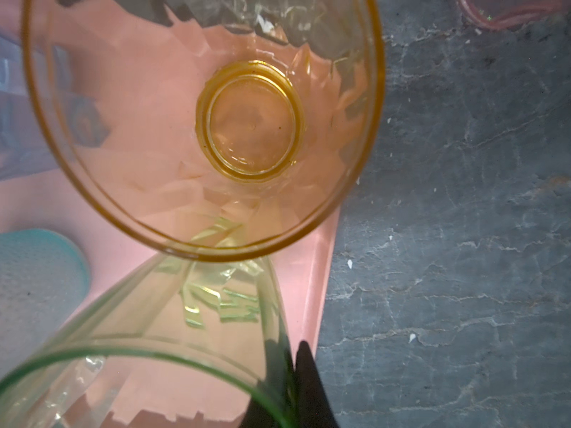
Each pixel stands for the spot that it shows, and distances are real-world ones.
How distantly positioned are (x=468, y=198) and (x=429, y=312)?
3.33 inches

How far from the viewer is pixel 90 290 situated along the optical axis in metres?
0.168

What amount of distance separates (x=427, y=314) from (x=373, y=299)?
1.80 inches

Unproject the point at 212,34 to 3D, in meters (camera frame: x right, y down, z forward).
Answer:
(-0.039, -0.091, 0.130)

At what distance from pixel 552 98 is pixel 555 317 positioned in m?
0.156

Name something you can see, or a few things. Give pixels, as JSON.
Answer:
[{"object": "pink glass", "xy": [500, 14]}, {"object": "amber glass", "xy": [252, 122]}, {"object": "yellow-green glass", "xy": [130, 322]}]

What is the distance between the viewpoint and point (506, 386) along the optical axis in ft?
0.653

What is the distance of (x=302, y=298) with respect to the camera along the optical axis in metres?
0.172

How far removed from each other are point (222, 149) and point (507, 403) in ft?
0.997

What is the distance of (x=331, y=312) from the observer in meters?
0.179

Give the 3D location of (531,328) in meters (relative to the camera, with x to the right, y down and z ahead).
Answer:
(0.196, 0.085, 0.187)

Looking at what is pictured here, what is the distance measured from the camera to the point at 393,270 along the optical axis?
173mm

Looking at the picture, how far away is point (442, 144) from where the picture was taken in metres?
0.153

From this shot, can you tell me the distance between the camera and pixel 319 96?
0.141 m

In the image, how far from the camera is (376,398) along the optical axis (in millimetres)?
199

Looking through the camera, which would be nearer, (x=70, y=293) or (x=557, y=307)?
(x=70, y=293)

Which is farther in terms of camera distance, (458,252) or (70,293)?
(458,252)

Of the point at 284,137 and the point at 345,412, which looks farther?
the point at 345,412
